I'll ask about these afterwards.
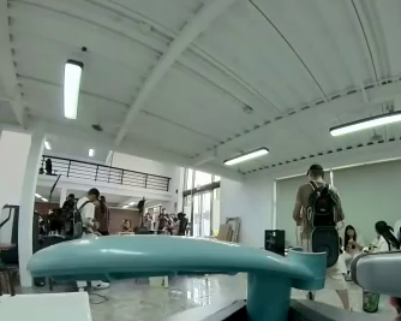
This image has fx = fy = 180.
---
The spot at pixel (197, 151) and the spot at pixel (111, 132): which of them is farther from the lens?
The spot at pixel (197, 151) sits farther back.

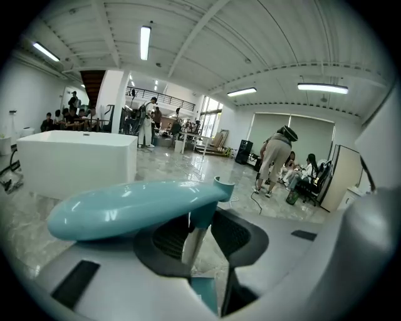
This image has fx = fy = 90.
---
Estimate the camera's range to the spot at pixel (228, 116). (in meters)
Roughly 5.29 meters from the viewpoint.

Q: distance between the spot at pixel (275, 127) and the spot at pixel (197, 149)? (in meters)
About 3.59 meters, straight-line.

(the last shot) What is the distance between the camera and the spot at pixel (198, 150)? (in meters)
The spot at pixel (198, 150) sits about 4.27 meters away.

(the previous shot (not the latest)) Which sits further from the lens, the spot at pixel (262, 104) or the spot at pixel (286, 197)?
The spot at pixel (286, 197), by depth.

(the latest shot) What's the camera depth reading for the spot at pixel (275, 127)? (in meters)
3.25 meters or so.

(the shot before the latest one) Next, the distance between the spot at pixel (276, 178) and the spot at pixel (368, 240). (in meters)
Looks like 2.97 meters.

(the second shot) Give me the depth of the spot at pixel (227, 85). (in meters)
2.90 meters or so.

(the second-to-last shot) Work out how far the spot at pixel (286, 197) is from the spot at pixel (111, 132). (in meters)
I'd say 4.48 meters.

